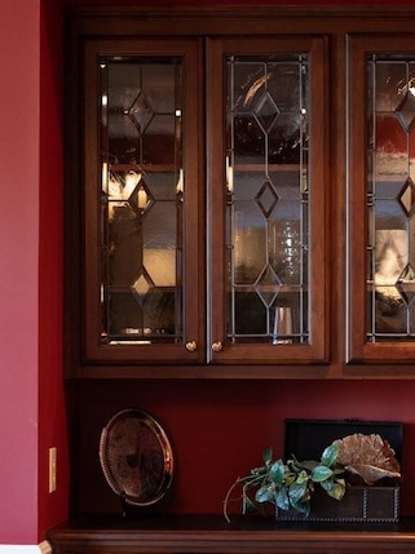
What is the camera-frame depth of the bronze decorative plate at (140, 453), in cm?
425.0
